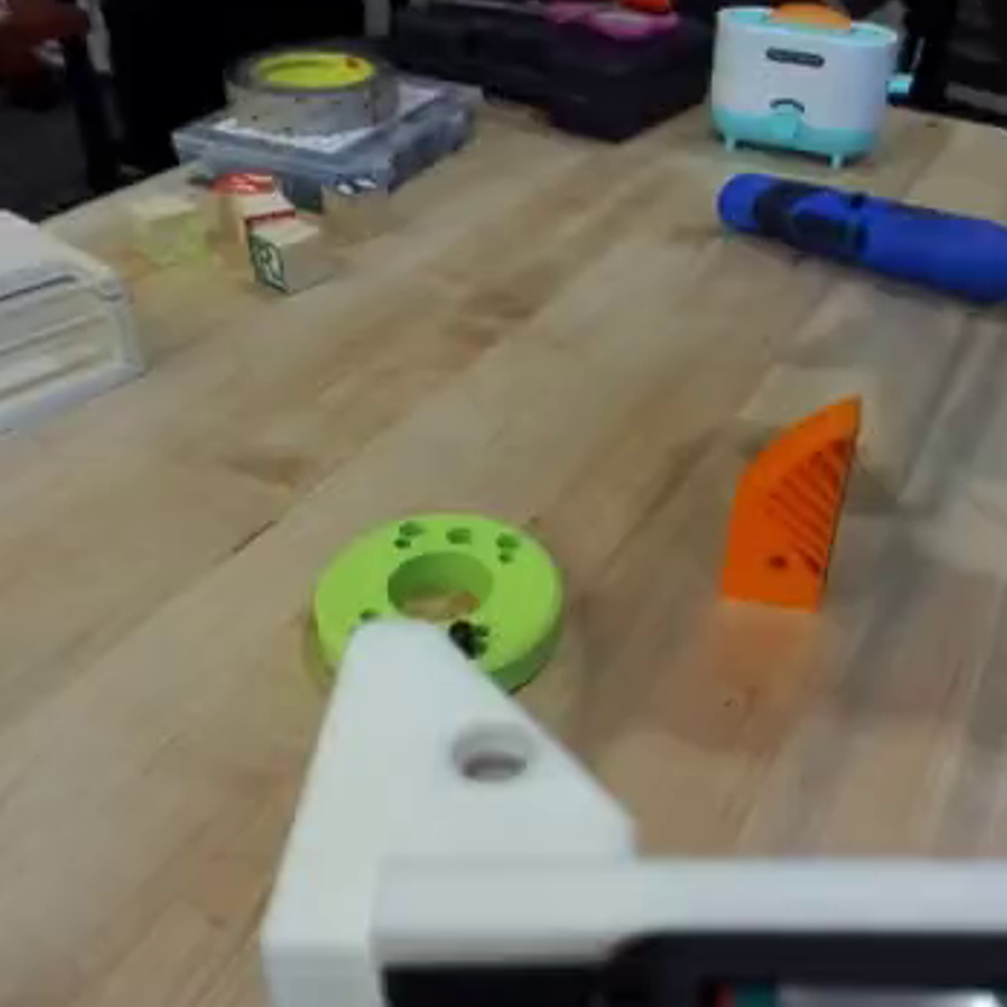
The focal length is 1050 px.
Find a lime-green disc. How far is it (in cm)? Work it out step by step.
Location: (447, 568)
Edges: (317, 591), (562, 607)
Size in pixels = √((562 − 317)² + (607 − 591)²) = 246 px
Actual size ≈ 8.8 cm
Distance from the camera = focal length × actual size / size in pixels = 1050 × 8.8 / 246 = 37.6 cm
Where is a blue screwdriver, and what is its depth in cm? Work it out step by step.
Location: (973, 258)
Edges: (888, 273), (906, 203)
Size in pixels = √((906 − 888)² + (273 − 203)²) = 72 px
Actual size ≈ 4.3 cm
Distance from the camera = focal length × actual size / size in pixels = 1050 × 4.3 / 72 = 62.7 cm
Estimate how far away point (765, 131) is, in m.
0.803
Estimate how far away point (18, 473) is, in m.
0.453
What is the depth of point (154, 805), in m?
0.326
